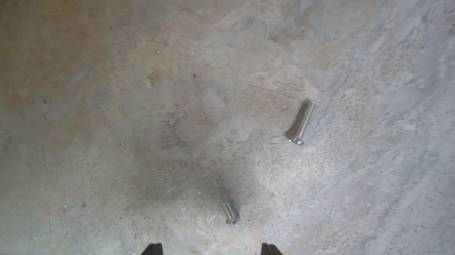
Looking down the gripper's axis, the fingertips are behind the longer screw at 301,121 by 3.5 cm.
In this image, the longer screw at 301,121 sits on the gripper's right.
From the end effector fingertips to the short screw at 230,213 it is 2.6 cm.
